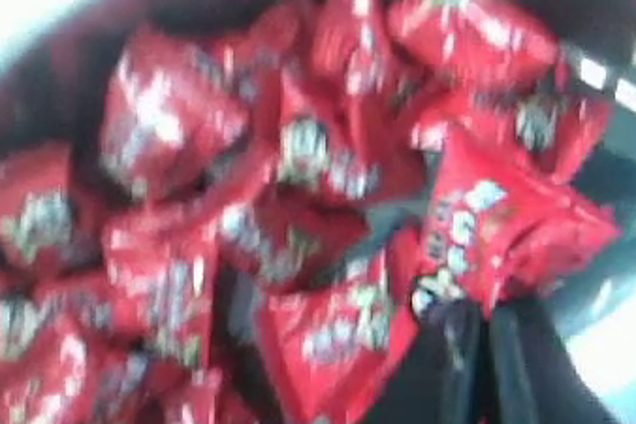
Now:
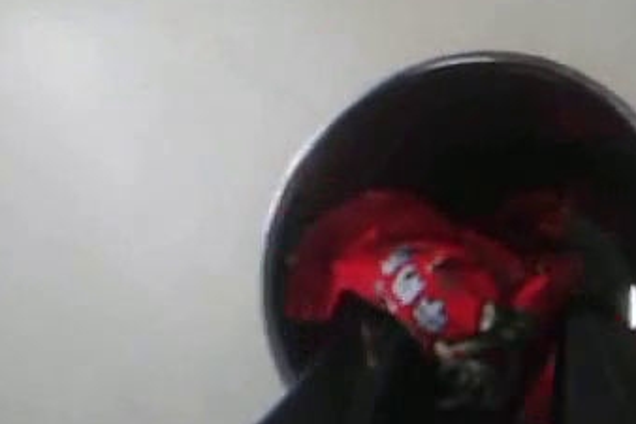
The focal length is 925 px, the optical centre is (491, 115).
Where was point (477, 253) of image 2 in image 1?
moved
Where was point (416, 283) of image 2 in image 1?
moved
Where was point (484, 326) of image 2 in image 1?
moved
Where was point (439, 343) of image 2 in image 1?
moved
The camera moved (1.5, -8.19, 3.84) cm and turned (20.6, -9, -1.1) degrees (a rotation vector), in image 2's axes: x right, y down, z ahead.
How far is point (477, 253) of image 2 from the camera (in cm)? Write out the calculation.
Match in image 1: it moved, so can't triangulate
Depth by eye: about 11.6 cm
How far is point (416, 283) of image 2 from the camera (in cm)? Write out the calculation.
Match in image 1: it moved, so can't triangulate
Depth by eye: about 11.1 cm
